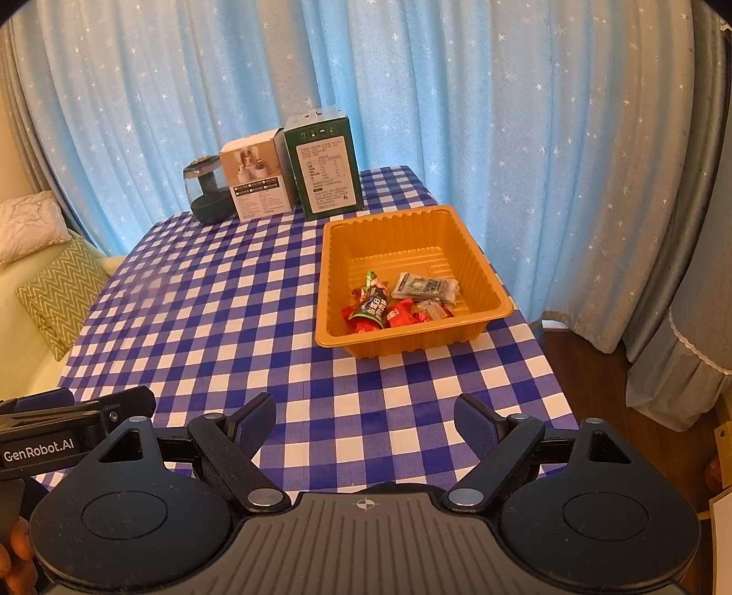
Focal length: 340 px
Imagine arms parked at each side of the frame. Which arm, right or left, would need to stretch more to reach the orange tray near (485, 279)? -> left
Would you be wrong to say the orange tray near (485, 279) is in neither the centre nor the left of the picture? -> no
